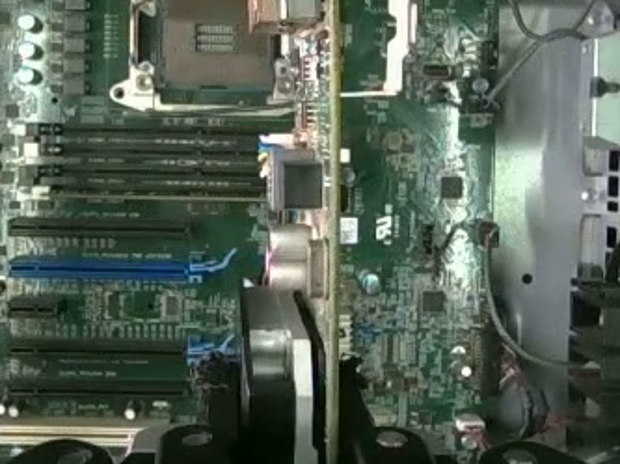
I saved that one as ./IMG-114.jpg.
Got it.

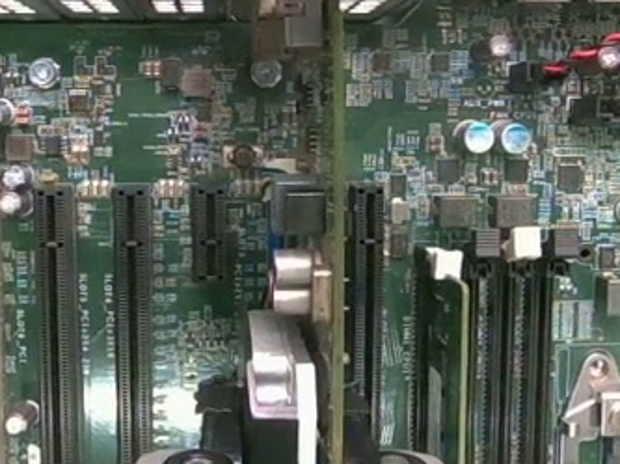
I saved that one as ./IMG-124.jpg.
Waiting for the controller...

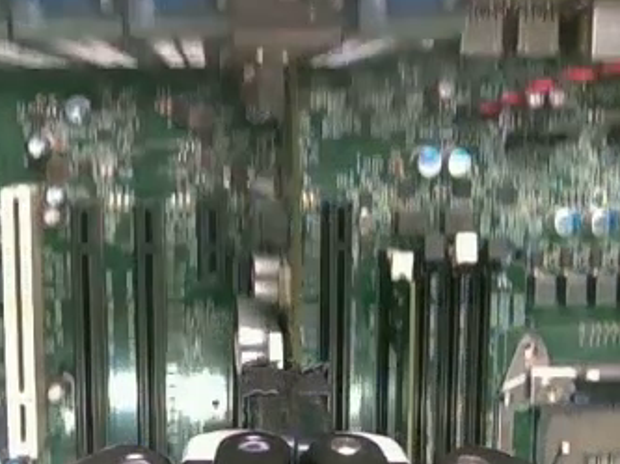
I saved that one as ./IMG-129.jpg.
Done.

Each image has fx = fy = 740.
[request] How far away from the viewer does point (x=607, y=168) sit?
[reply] About 25.5 cm
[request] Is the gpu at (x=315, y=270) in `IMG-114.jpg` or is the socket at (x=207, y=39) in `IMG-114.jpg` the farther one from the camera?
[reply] The socket
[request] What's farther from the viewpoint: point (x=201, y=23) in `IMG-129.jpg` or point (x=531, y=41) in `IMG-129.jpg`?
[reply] Point (x=531, y=41) in `IMG-129.jpg`
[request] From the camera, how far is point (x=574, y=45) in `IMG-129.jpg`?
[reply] About 22.9 cm
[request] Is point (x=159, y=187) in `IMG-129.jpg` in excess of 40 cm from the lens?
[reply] No
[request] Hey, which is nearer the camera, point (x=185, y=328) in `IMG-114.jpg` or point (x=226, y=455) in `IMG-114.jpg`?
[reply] Point (x=226, y=455) in `IMG-114.jpg`
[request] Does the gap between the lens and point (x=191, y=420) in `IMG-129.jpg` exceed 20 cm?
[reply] Yes
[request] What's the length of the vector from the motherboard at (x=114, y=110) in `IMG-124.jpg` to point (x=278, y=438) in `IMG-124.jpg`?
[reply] About 10.3 cm
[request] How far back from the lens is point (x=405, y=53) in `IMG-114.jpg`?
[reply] About 31.6 cm
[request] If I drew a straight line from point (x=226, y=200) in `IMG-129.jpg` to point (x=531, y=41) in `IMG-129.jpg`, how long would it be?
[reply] About 10.8 cm
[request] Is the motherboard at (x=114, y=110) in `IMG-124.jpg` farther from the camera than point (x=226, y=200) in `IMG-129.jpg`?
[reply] No
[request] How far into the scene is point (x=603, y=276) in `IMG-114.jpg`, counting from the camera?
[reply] About 39.8 cm
